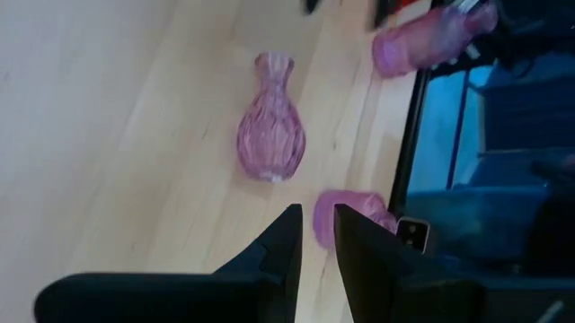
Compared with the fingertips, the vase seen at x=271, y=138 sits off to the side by 3 cm left.
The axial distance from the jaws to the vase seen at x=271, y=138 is 14 cm.
